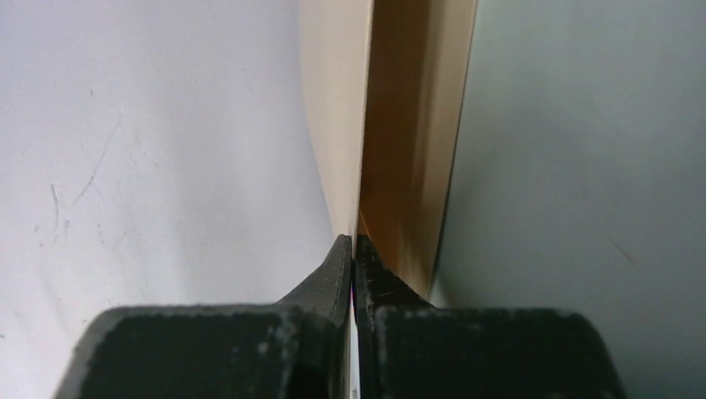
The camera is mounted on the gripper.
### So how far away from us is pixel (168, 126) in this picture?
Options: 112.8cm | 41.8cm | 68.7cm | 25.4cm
41.8cm

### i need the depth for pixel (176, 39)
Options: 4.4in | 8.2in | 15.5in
15.5in

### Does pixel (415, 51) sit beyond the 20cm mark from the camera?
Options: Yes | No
No

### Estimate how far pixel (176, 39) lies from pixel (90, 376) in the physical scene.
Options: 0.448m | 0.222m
0.448m

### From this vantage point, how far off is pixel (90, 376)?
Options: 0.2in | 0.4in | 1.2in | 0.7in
1.2in

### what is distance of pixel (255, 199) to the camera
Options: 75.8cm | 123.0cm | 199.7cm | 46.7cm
46.7cm

